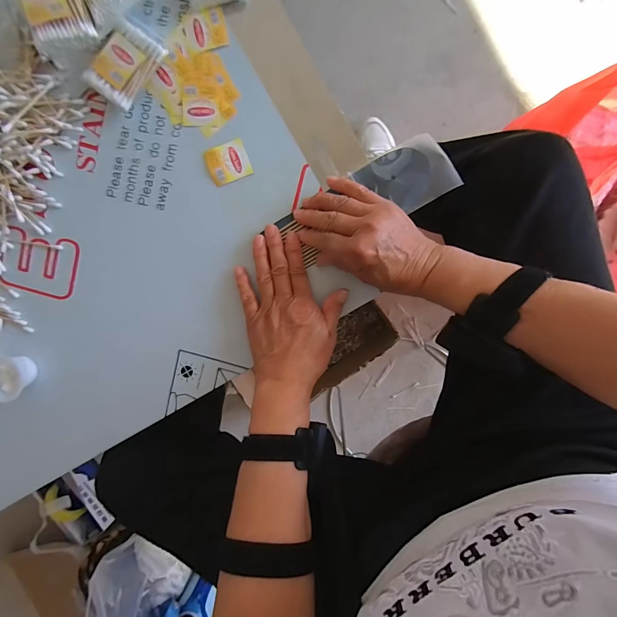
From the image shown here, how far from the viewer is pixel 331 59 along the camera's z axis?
74.1 centimetres

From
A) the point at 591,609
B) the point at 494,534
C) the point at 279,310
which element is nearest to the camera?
the point at 591,609

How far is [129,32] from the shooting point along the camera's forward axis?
0.326m

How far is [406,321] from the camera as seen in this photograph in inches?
31.92

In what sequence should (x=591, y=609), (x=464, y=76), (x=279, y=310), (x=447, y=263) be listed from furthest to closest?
(x=464, y=76), (x=279, y=310), (x=447, y=263), (x=591, y=609)

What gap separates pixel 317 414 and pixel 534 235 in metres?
0.642

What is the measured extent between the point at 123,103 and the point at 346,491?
0.479 m

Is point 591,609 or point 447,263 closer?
point 591,609

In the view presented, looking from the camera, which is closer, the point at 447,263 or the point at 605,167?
the point at 447,263

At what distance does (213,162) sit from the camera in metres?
0.354

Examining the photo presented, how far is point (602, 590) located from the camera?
0.125 m

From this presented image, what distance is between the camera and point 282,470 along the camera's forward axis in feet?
0.913

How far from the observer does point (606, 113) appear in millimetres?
532

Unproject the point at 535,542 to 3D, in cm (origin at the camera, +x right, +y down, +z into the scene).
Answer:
(10.5, 10.8, 15.2)

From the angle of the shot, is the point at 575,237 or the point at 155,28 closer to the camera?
the point at 575,237

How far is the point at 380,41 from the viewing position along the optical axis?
0.754 metres

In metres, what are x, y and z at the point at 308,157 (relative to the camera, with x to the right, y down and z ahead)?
(0.000, -0.160, 0.351)

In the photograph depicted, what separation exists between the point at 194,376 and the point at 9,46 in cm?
39.2

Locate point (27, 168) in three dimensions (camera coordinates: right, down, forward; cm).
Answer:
(-30.9, -15.3, 36.2)

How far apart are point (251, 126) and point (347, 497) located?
41.7 cm

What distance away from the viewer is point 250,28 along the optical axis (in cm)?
34.1

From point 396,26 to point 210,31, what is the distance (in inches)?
24.32

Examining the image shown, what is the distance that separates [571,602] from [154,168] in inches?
17.55
